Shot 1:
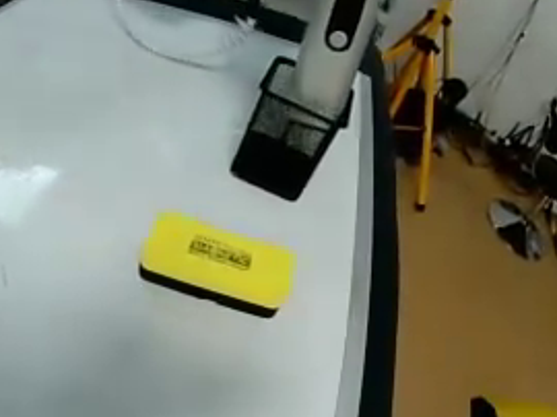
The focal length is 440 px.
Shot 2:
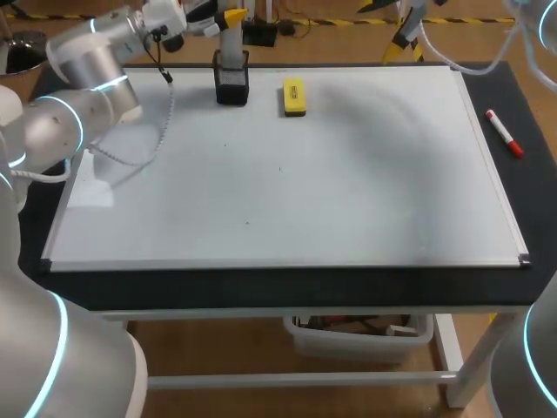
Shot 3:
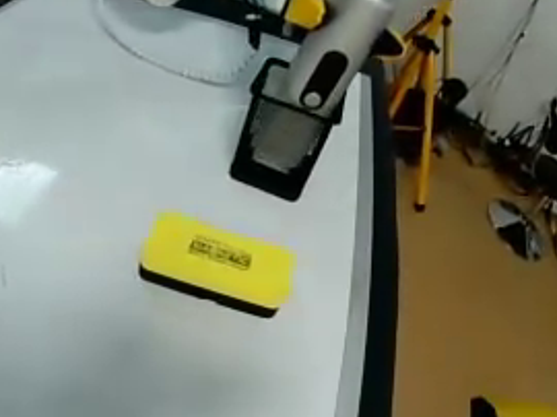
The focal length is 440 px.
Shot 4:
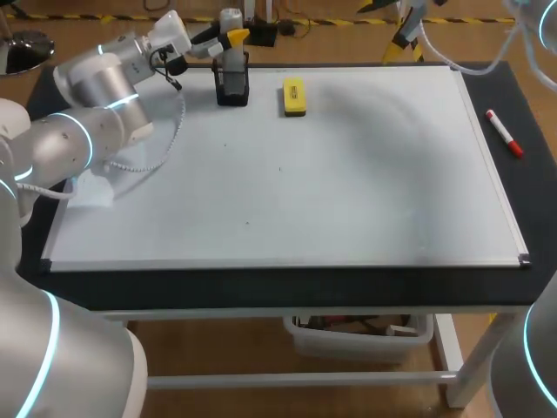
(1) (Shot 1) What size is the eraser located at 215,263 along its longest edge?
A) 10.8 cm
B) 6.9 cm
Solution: A
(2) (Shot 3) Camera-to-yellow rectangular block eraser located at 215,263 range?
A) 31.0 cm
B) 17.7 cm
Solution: A
